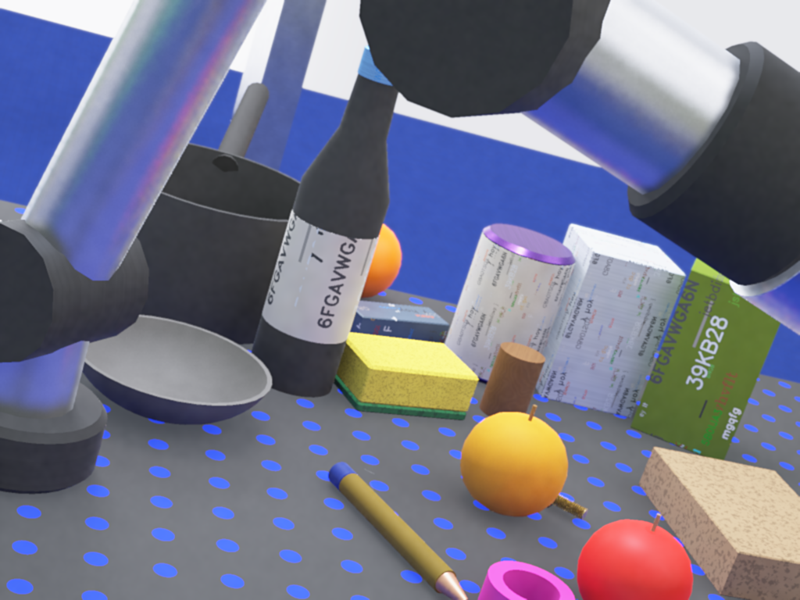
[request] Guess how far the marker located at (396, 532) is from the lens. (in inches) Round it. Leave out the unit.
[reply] 30
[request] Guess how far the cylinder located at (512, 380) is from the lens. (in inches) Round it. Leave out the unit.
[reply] 39
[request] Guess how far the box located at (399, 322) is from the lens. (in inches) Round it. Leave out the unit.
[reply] 42
